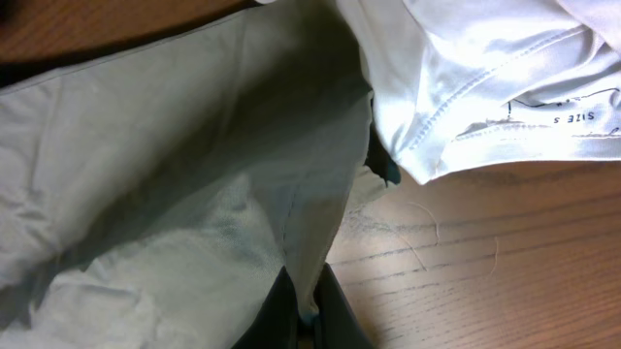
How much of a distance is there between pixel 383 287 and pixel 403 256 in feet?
0.102

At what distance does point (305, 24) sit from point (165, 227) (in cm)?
16.0

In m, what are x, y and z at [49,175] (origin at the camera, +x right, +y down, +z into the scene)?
(-0.185, 0.002, 0.223)

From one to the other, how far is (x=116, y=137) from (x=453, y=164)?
8.48 inches

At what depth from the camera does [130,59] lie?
18.8 cm

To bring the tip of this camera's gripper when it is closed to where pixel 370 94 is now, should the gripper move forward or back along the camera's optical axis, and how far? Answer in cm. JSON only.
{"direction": "forward", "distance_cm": 7.1}

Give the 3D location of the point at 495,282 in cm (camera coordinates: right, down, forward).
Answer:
(13.5, 7.9, 22.4)

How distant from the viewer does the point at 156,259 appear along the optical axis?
228 mm

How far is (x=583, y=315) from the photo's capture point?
22.7cm

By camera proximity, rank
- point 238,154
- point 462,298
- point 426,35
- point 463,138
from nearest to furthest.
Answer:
1. point 426,35
2. point 463,138
3. point 238,154
4. point 462,298

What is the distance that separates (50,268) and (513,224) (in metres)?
0.342

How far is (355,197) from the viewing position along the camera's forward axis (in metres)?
0.206

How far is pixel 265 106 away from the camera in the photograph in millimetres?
192

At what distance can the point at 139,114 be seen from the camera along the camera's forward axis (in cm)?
20.2

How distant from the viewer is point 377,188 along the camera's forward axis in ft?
0.661

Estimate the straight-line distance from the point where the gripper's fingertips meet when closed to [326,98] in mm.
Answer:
118

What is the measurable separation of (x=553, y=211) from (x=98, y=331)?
0.347 metres

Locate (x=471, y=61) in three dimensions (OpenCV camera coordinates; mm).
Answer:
(81, -55, 155)

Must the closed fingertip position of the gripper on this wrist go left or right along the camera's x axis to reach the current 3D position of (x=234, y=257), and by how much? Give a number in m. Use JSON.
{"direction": "left", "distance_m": 0.050}

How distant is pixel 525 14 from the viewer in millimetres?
141

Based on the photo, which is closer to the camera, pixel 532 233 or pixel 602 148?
pixel 602 148

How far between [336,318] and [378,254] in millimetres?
170

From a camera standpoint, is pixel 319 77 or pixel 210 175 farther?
pixel 210 175

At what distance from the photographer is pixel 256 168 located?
0.195 metres

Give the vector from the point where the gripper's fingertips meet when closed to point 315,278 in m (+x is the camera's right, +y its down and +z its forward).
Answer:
(0.002, -0.008, -0.015)

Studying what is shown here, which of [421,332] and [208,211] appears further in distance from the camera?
[421,332]

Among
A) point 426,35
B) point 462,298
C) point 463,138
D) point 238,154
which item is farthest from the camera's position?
point 462,298
